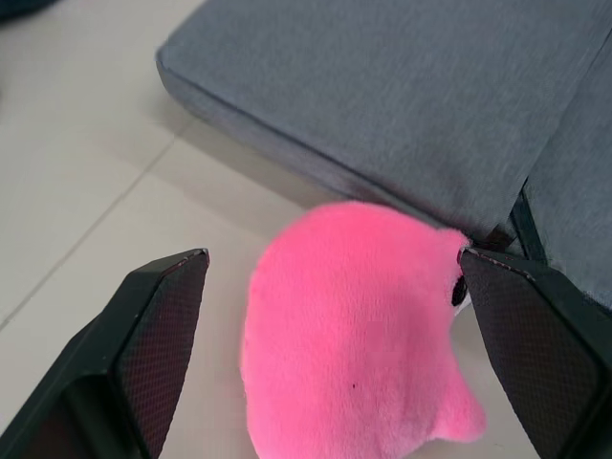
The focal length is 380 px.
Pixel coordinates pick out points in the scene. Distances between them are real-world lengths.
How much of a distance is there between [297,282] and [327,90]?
0.346 ft

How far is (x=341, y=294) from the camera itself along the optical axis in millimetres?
143

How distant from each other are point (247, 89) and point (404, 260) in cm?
12.4

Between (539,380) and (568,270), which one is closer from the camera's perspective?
(539,380)

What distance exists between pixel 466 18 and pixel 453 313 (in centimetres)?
17.2

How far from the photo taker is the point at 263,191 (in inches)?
9.05

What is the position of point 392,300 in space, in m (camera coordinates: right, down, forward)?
(0.031, 0.026, 0.138)

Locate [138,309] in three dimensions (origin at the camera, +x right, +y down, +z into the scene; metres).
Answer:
(-0.029, 0.014, 0.065)

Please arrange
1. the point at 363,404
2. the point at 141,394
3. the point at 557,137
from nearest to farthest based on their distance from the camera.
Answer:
the point at 141,394
the point at 363,404
the point at 557,137

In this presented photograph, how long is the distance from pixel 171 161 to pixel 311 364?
0.166 meters

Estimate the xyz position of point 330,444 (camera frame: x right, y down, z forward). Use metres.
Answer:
(0.008, 0.075, 0.130)

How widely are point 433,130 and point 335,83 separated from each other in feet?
0.187

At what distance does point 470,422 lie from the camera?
138 mm

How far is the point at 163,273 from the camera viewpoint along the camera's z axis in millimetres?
76

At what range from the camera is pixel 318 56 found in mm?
207

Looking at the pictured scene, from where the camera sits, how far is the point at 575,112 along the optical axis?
0.188 metres

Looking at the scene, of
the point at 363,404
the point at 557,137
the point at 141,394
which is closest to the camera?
the point at 141,394

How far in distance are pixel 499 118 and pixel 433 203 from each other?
58 millimetres

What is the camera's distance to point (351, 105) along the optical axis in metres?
0.193

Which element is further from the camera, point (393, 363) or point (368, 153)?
point (368, 153)

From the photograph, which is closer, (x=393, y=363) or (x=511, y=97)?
(x=393, y=363)

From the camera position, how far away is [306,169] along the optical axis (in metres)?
0.201

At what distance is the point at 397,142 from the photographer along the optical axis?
0.603 ft
